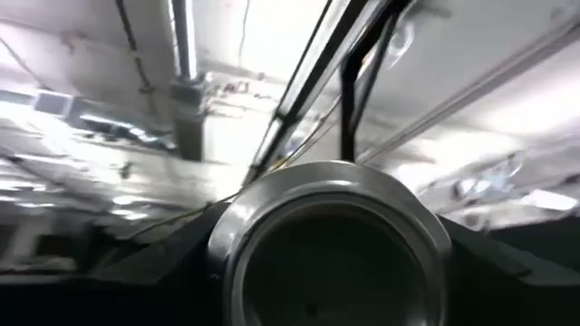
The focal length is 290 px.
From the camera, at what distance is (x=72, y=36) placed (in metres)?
2.53

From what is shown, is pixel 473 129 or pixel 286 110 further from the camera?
pixel 473 129

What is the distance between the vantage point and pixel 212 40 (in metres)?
2.46

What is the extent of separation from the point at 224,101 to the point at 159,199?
285.7 centimetres

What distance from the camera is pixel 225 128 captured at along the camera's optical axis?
3.60m

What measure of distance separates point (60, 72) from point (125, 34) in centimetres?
106.6

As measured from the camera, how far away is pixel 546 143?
11.694 feet

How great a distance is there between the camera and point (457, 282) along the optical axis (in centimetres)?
7.7

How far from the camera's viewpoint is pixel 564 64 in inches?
96.27

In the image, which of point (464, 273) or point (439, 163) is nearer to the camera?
point (464, 273)

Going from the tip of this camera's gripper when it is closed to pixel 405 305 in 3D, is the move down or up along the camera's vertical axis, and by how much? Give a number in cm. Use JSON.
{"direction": "down", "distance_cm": 2.3}

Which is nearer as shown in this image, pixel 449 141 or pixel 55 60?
pixel 55 60

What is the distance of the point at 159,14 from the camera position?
7.525 ft

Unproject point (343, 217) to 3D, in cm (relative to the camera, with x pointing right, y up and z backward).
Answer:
(1.6, -1.6, -9.1)

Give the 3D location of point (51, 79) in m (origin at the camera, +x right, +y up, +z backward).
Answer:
(-2.543, 0.912, -3.056)

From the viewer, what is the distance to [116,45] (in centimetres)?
261.5

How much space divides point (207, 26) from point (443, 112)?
98.31 inches

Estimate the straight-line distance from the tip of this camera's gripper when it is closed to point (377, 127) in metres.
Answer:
3.67

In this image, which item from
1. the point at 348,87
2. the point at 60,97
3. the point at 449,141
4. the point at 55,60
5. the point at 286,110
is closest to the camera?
the point at 348,87

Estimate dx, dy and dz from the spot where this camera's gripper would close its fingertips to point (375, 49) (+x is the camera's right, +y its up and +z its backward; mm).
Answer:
(211, 330, -669)

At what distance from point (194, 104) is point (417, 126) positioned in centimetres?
249.7

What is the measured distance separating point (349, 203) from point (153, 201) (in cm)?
564.4

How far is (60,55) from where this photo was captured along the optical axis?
275.6 cm

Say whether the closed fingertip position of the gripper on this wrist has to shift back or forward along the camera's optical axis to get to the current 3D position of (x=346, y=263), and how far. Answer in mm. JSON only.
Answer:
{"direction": "back", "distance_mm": 18}

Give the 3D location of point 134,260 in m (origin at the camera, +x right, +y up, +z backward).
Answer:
(-0.035, -0.021, -0.064)

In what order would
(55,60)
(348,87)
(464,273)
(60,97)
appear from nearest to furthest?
1. (464,273)
2. (348,87)
3. (55,60)
4. (60,97)

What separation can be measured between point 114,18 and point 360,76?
2.40 metres
